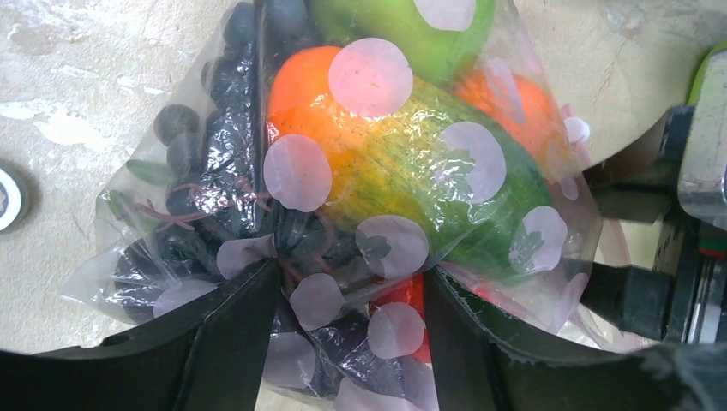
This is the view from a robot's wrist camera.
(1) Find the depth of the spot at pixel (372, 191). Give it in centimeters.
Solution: Around 10.8 cm.
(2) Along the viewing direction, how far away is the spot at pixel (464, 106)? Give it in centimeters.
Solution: Around 11.4 cm.
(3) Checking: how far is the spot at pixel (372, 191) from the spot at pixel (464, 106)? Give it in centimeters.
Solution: Around 3.9 cm.
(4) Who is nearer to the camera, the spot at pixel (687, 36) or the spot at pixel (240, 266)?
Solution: The spot at pixel (240, 266).
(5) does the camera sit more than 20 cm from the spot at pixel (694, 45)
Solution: Yes.
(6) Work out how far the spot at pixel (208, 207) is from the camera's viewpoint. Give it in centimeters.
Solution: Around 11.3 cm.
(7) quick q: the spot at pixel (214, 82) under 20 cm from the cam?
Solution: Yes.
